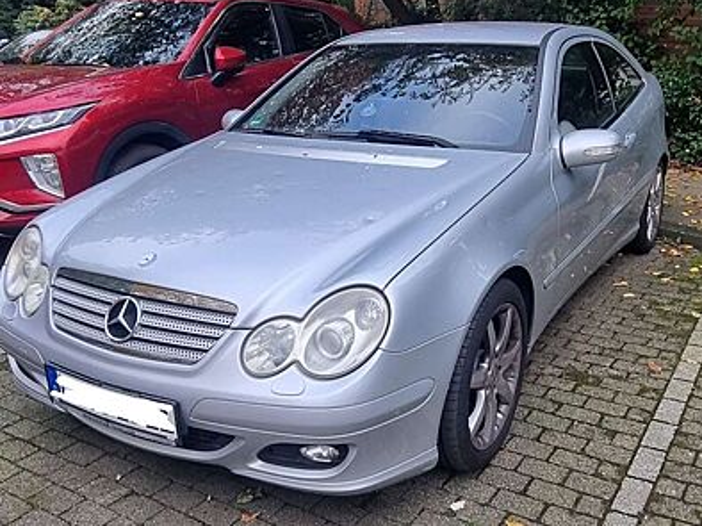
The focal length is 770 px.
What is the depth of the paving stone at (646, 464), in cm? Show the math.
Endpoints: (653, 449), (641, 479)
Physical span: about 12.0 cm
Apparent span = sqrt((653 - 641)^2 + (479 - 449)^2) = 32 px
Distance from the camera = focal length * physical span / apparent span = 770 * 12.0 / 32 = 288.8 cm
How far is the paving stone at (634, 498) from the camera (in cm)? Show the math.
Endpoints: (639, 479), (625, 513)
Physical span: about 12.9 cm
Apparent span = sqrt((639 - 625)^2 + (513 - 479)^2) = 37 px
Distance from the camera = focal length * physical span / apparent span = 770 * 12.9 / 37 = 268.5 cm
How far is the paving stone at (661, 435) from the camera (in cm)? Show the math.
Endpoints: (646, 431), (672, 440)
Physical span: about 11.3 cm
Apparent span = sqrt((672 - 646)^2 + (440 - 431)^2) = 28 px
Distance from the camera = focal length * physical span / apparent span = 770 * 11.3 / 28 = 310.8 cm
